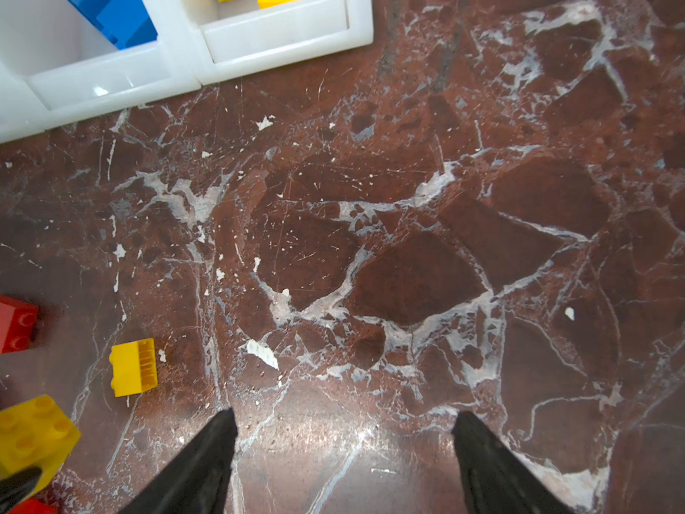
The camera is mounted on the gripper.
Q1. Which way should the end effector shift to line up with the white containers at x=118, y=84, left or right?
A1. left

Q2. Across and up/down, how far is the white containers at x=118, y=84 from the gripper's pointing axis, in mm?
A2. left: 146 mm, up: 98 mm

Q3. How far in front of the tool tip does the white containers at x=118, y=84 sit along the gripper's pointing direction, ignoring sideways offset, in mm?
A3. 161 mm

